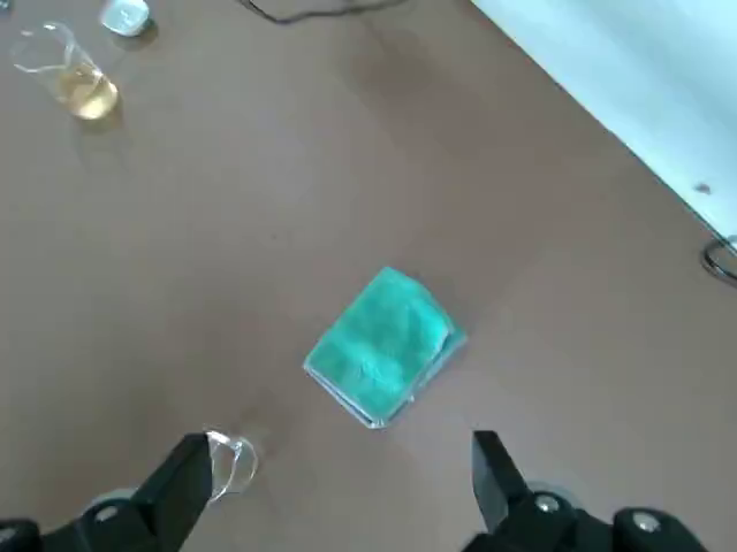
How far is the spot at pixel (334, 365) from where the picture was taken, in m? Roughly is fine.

0.48 metres

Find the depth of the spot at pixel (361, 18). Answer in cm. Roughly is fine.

65 centimetres

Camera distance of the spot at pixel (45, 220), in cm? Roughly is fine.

58 centimetres

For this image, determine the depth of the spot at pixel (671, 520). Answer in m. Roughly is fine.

0.10 metres

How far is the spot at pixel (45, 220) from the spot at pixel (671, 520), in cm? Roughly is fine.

71 centimetres

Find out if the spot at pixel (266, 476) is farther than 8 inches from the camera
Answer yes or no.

yes

